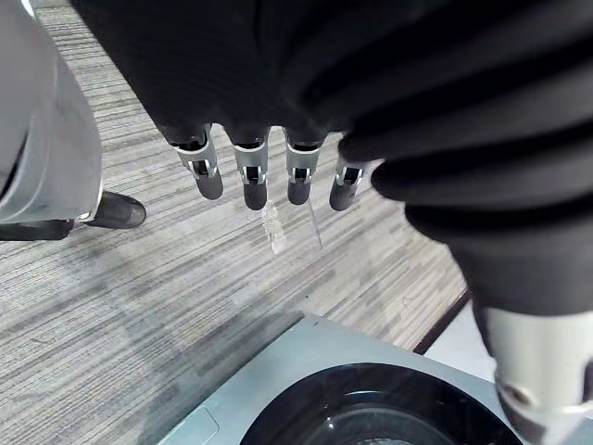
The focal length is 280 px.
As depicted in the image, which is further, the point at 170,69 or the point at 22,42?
the point at 22,42

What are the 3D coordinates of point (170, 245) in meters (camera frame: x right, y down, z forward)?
(-0.288, 0.029, 0.607)

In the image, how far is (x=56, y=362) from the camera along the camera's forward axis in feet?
1.671

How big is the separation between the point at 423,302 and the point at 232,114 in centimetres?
137.3

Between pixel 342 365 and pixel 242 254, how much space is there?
1.142 ft

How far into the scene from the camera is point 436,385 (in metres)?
0.483

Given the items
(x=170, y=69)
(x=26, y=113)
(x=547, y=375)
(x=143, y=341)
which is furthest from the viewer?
(x=143, y=341)

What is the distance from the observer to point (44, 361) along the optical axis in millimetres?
498

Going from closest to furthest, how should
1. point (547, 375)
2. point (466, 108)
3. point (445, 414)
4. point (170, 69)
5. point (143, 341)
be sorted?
point (466, 108) < point (170, 69) < point (547, 375) < point (445, 414) < point (143, 341)

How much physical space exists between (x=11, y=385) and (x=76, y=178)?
54.9cm

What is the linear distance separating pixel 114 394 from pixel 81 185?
57.2 cm

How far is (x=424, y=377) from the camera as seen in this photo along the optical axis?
0.497 meters

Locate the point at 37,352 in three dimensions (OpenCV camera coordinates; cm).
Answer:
(-46.9, 21.3, 49.2)

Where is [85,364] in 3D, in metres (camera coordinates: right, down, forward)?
(-0.416, 0.254, 0.537)

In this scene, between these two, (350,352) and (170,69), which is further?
(350,352)

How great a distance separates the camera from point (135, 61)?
70mm

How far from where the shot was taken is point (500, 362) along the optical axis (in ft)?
0.343

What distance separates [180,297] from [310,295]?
0.381 meters

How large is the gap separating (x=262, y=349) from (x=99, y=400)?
0.363 metres

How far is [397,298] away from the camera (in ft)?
3.784

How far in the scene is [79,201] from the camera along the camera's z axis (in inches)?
7.73

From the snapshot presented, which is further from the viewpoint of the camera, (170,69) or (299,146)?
(299,146)

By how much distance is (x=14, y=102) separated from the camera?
0.393ft
